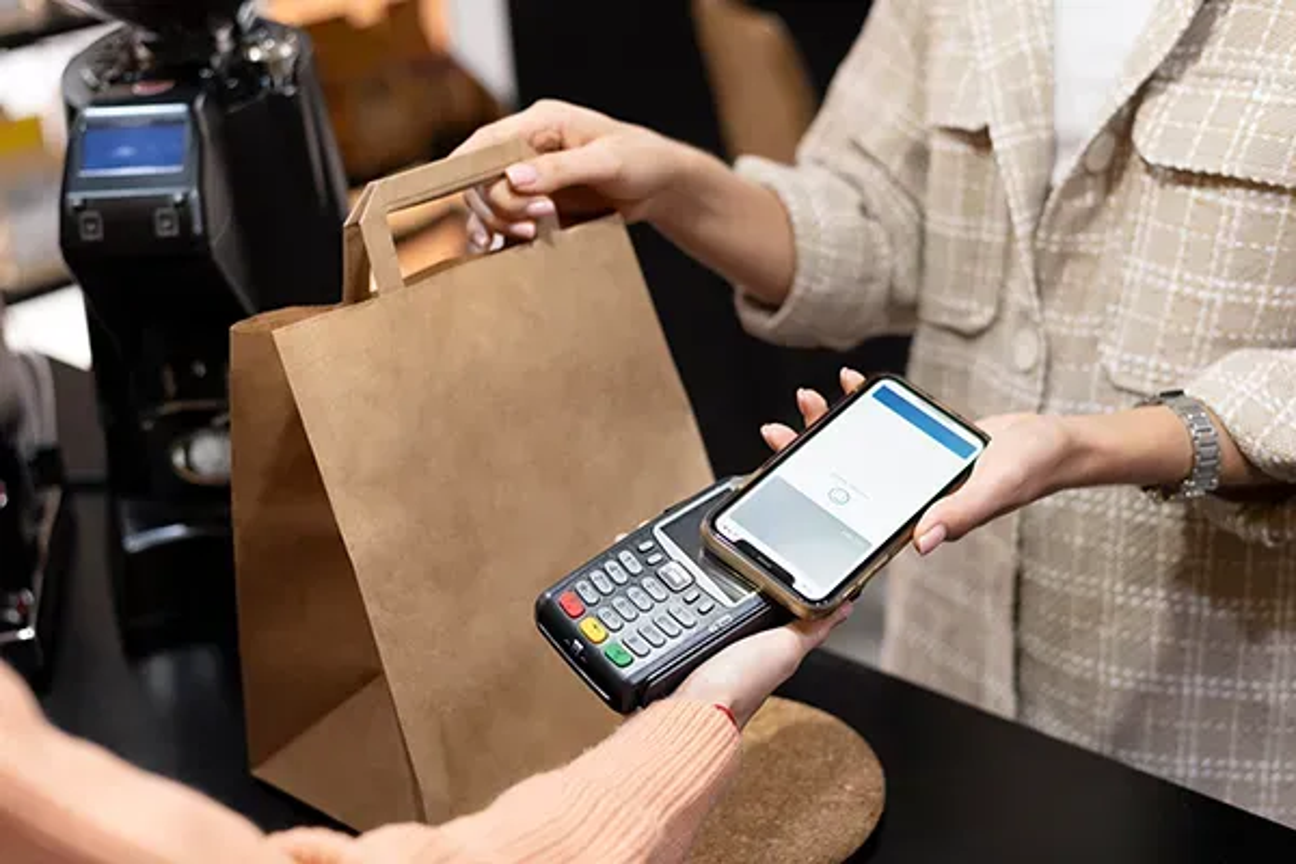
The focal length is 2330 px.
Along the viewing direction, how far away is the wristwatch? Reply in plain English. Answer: About 4.3 ft from the camera.
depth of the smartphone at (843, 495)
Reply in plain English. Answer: 4.0 ft, roughly.
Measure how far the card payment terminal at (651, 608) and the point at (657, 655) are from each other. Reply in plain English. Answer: Roughly 0.1 ft.
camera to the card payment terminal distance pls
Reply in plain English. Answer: 3.9 ft, roughly.
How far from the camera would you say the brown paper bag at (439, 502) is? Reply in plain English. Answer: About 4.0 ft from the camera.
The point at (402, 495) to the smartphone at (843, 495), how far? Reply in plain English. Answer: Straight line: 0.8 ft.
